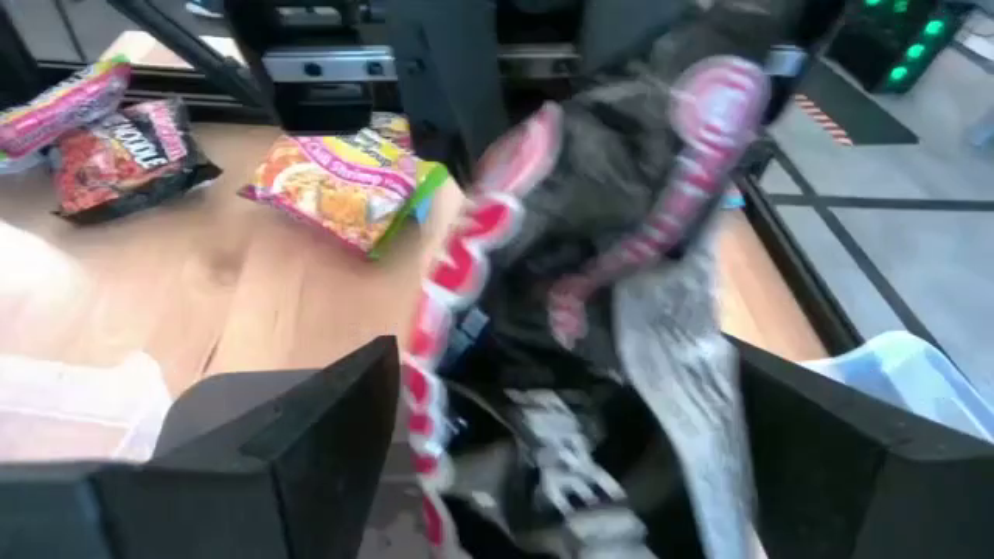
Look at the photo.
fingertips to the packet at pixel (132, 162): 44.9 centimeters
